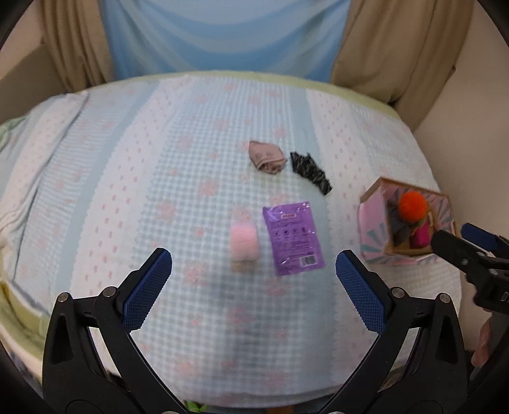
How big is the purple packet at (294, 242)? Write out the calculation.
Actual size ≈ 15.0 cm
Edge pixels: (286, 204), (301, 272)
Size in the image = √((301 - 286)² + (272 - 204)²) = 70 px
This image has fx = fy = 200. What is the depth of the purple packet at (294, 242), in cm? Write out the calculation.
Depth = focal length × actual size / size in the image = 200 × 15.0 / 70 = 42.9 cm
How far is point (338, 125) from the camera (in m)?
0.61
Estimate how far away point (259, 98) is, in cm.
63.0
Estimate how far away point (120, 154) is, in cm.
44.3
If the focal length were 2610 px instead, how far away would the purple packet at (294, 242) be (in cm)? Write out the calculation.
Depth = focal length × actual size / size in the image = 2610 × 15.0 / 70 = 559.3 cm
